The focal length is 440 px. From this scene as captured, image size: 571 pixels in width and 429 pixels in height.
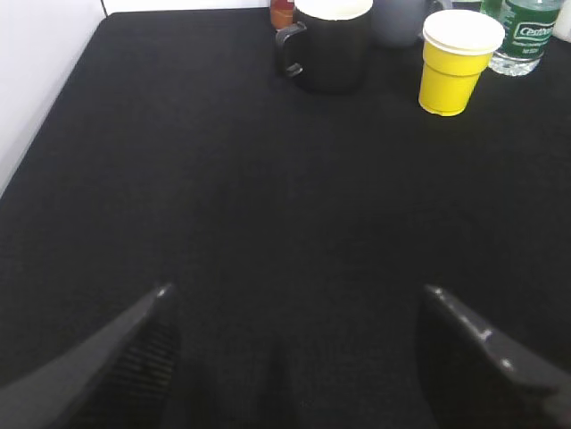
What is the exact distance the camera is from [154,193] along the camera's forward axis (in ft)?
1.27

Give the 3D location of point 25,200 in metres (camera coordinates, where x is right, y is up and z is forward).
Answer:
(-0.225, -0.001, 0.383)

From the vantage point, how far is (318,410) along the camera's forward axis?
264 mm

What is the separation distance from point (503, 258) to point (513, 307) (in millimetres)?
41

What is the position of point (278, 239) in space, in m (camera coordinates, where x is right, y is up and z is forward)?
(-0.005, -0.031, 0.349)

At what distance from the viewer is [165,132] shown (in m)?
0.44

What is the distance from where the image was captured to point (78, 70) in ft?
1.71

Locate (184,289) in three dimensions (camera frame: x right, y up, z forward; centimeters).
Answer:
(-7.4, -6.5, 32.1)

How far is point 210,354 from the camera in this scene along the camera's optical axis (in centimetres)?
28.9

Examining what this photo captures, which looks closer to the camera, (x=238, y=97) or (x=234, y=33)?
(x=238, y=97)

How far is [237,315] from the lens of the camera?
0.31 metres

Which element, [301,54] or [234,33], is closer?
[301,54]

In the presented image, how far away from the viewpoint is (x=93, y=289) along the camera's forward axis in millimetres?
324

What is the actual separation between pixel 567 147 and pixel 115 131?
0.43 meters

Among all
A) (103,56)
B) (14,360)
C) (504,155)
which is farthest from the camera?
(103,56)

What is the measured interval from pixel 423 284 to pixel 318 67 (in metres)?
0.25

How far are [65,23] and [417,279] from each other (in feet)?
1.62

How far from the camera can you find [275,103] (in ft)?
1.54

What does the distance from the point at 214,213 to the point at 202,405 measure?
152 millimetres

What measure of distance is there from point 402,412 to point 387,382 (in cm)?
1.8

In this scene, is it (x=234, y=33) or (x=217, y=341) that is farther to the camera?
(x=234, y=33)

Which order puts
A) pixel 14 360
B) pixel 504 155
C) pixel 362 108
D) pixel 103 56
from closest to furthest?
pixel 14 360
pixel 504 155
pixel 362 108
pixel 103 56

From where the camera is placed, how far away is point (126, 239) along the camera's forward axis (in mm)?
353
